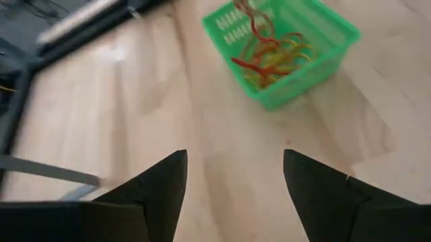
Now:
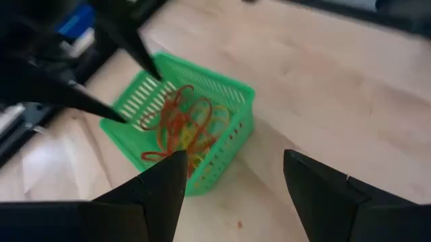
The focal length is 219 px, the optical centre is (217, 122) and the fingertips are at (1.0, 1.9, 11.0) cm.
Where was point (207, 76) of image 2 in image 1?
[314, 10]
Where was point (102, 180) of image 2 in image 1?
[180, 73]
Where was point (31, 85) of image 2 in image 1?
out of view
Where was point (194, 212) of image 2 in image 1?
[255, 120]
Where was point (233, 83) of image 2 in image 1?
[340, 20]
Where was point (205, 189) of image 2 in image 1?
[271, 106]
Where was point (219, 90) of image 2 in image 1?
[320, 27]
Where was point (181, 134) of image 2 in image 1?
[265, 56]
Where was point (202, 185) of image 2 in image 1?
[270, 102]
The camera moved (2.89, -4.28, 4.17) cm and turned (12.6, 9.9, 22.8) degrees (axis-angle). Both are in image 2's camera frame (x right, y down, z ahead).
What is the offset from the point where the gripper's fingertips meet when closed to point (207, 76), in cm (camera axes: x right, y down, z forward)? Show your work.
Same point in image 1: (314, 10)
Lens distortion: small, but the shift is too small to rely on once the turn is undone
Estimated depth ~ 21.4 cm
Right of the camera = (x - centre x) * depth / focal length = (207 - 217) * 21.4 / 219 = -1.0 cm
Down from the camera = (y - centre y) * depth / focal length = (76 - 122) * 21.4 / 219 = -4.5 cm
Offset = (right, down, depth) - fingertips = (-1.0, -4.5, 21.4) - (1.0, 1.9, 11.0) = (-2.0, -6.4, 10.4) cm
If I closed now, would that point be between the fingertips? no
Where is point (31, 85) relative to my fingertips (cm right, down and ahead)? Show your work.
Same point in image 1: out of view, so can't triangulate
Estimated depth ~ 13.4 cm
Right of the camera = (x - centre x) * depth / focal length = (31 - 217) * 13.4 / 219 = -11.4 cm
Down from the camera = (y - centre y) * depth / focal length = (85 - 122) * 13.4 / 219 = -2.3 cm
Offset = (right, down, depth) - fingertips = (-11.4, -2.3, 13.4) - (1.0, 1.9, 11.0) = (-12.4, -4.2, 2.4) cm
If I closed now, would that point be between the fingertips? no
